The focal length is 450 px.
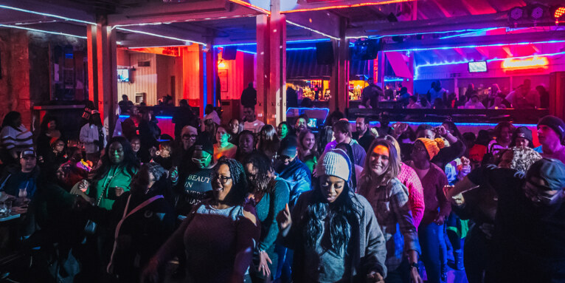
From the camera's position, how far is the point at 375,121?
39.9 ft

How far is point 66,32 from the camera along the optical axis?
12680mm

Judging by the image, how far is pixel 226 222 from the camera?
9.03 ft

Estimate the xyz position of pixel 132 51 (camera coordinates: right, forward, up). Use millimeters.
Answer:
(-6950, 20859, 4166)

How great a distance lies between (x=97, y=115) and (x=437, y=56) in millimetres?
16379

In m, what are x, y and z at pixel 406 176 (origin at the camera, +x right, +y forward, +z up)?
(1.02, 3.71, -0.29)

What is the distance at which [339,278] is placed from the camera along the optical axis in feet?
8.45

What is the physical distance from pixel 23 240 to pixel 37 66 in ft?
36.5

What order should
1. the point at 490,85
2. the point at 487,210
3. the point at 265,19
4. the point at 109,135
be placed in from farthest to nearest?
the point at 490,85 → the point at 109,135 → the point at 265,19 → the point at 487,210

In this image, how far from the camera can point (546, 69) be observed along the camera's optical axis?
18.5 m

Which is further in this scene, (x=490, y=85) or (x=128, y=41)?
(x=490, y=85)

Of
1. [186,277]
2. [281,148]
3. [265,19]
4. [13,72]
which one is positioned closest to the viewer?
[186,277]

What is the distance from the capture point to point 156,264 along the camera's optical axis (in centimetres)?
272

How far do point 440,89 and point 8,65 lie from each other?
13357 mm

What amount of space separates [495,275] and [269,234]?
62.9 inches

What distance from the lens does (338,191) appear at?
264 cm

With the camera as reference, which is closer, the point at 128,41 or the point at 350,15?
the point at 350,15

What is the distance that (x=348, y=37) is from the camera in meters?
12.5

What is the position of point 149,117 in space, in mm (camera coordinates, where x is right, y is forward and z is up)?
(-2731, 9242, 499)

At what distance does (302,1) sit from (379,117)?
4307 mm

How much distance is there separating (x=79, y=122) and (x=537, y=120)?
40.7 feet

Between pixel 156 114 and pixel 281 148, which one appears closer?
pixel 281 148

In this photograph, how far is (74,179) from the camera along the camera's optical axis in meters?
4.95
